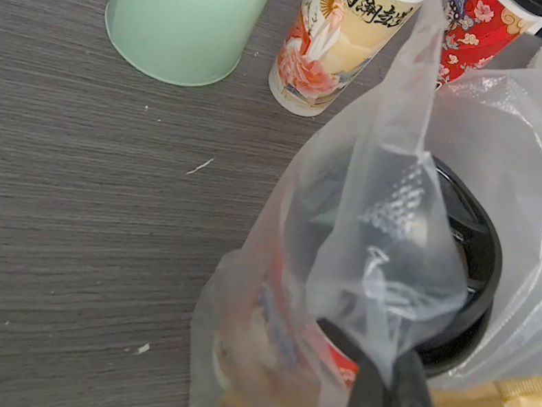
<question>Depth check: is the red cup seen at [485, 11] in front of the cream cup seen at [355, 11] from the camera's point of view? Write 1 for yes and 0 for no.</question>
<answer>0</answer>
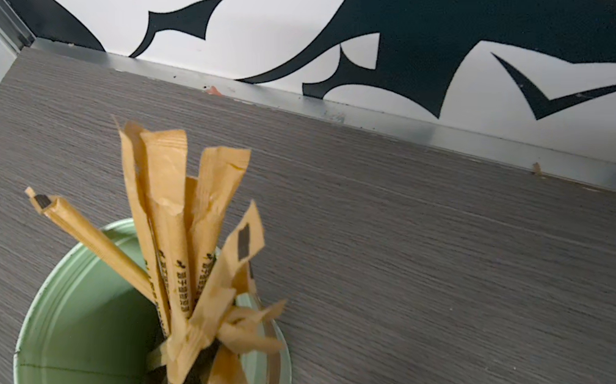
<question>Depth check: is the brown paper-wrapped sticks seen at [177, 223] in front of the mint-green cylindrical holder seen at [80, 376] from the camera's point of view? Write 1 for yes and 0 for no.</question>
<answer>1</answer>
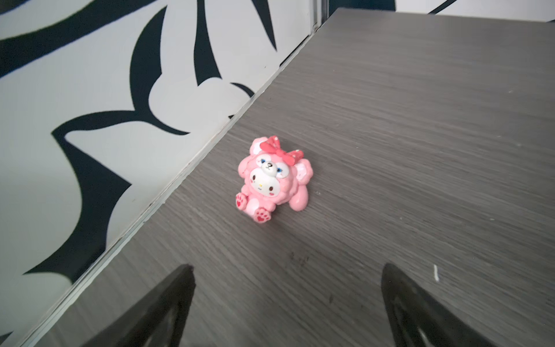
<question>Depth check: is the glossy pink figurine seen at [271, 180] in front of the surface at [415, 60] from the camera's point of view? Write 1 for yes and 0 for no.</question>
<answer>1</answer>
